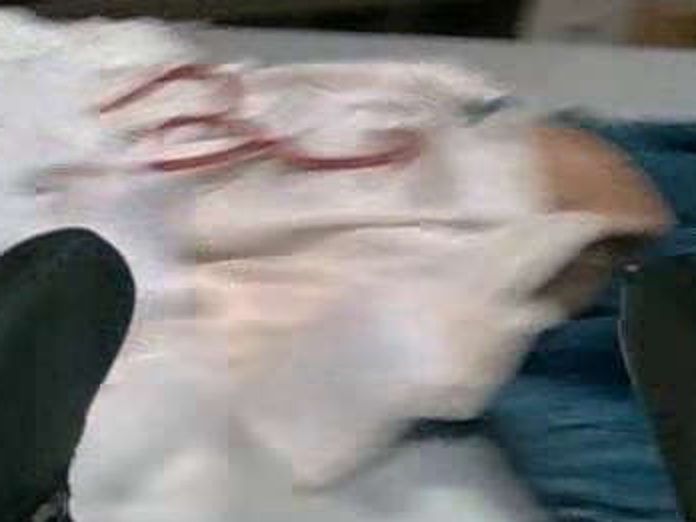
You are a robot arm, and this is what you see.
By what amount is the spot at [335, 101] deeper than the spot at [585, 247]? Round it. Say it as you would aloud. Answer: sixteen centimetres
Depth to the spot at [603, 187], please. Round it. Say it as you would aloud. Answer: thirty-seven centimetres
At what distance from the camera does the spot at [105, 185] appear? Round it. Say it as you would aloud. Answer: thirty centimetres
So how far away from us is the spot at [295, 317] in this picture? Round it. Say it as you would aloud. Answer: thirty centimetres
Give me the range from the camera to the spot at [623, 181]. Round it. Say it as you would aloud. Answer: thirty-seven centimetres
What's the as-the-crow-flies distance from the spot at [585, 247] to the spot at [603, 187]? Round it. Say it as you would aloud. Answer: seven centimetres
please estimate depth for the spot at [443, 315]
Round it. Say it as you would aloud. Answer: twenty-eight centimetres
